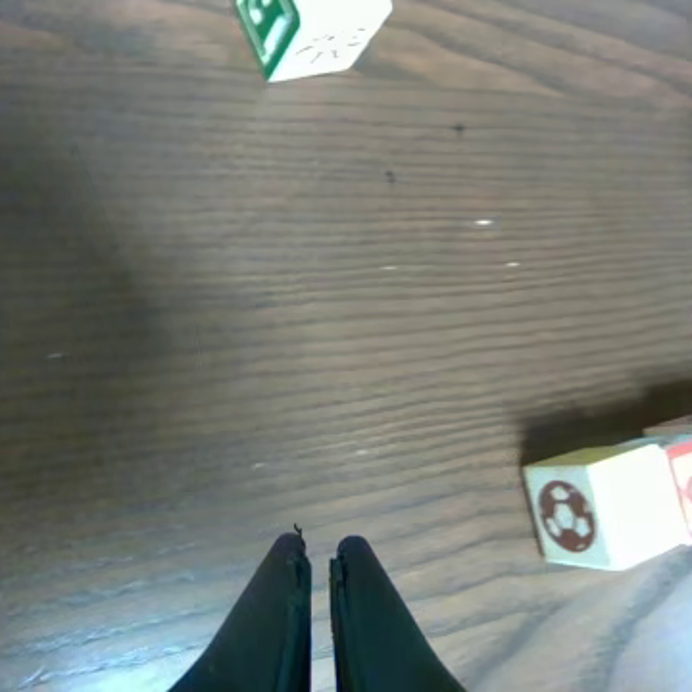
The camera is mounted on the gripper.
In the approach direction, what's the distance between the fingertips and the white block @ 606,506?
69 millimeters

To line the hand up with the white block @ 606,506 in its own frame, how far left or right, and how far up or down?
82 millimeters right, 47 millimeters down

